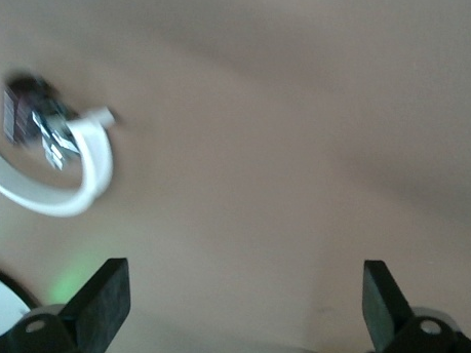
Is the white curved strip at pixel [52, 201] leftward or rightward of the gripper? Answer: Left, I think.
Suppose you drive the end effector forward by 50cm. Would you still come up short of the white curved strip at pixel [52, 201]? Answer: no
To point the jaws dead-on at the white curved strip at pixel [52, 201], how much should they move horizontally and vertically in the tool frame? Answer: Move 20.7cm to the left and 2.7cm down.
